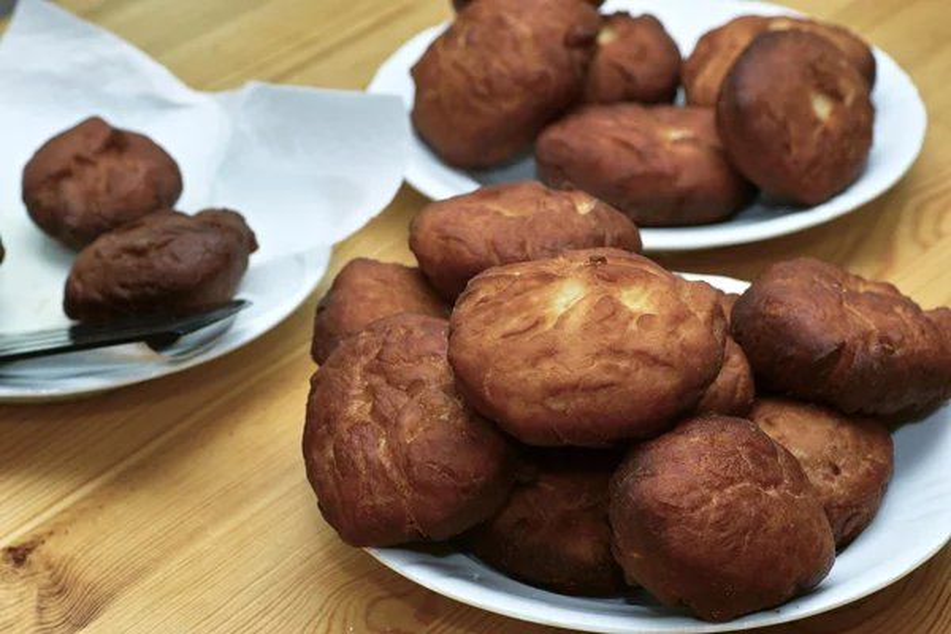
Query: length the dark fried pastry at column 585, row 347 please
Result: 105 millimeters
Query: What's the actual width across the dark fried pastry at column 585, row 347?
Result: 74 millimeters
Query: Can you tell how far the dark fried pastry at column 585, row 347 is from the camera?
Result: 665 millimeters
